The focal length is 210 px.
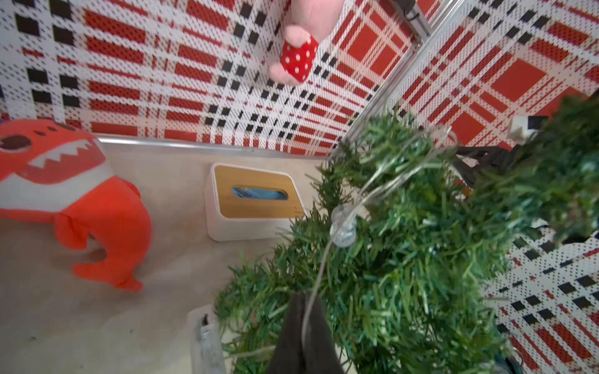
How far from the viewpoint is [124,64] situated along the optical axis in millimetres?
350

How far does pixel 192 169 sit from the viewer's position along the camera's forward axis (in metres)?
0.433

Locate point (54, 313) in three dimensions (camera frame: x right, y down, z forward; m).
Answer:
(-0.258, 0.125, 0.218)

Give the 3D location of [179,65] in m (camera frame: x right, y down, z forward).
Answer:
(-0.230, -0.207, 0.391)

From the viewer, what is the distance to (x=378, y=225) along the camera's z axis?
132 millimetres

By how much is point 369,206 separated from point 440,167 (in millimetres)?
49

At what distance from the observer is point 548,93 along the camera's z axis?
1.550 ft

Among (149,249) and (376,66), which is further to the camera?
(376,66)

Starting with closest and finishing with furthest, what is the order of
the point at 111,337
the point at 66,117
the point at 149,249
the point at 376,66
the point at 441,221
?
the point at 441,221 < the point at 111,337 < the point at 149,249 < the point at 66,117 < the point at 376,66

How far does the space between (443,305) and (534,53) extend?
66.6cm

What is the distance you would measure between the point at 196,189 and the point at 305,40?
12.69 inches

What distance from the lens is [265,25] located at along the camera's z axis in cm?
40.8

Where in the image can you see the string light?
(343, 226)

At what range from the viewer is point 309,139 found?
0.738 m

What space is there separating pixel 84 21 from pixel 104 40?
27mm

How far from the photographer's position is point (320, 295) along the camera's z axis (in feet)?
0.430

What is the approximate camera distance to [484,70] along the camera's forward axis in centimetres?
54.7

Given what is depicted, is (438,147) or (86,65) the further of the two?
(86,65)
